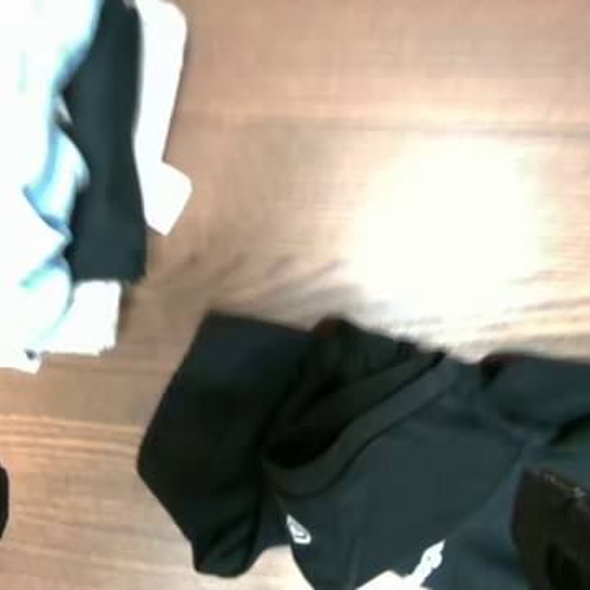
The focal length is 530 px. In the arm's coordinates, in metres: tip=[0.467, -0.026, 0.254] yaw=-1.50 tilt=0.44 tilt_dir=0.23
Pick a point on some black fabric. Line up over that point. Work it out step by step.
Black fabric: at (330, 433)
Spot straight below the gripper: (290, 338)
Error right in the picture ≈ 0.026 m
Error up in the picture ≈ -0.059 m
Picture right, in the arm's axes = (cos(yaw), sin(yaw)) = (cos(-1.50), sin(-1.50)) = (0.071, -0.997)
Picture up, in the arm's axes = (-sin(yaw), cos(yaw)) = (0.997, 0.071)
Move = error right · picture right + error up · picture up = 0.026 · (0.071, -0.997) + (-0.059) · (0.997, 0.071) = (-0.057, -0.030) m
Goal = tip + move = (0.467, -0.026) + (-0.057, -0.030) = (0.410, -0.056) m
Distance to move = √((-0.057)² + (-0.030)²) = 0.064 m
Lined up already (within 0.02 m)? 0.064 ≥ 0.02, so no
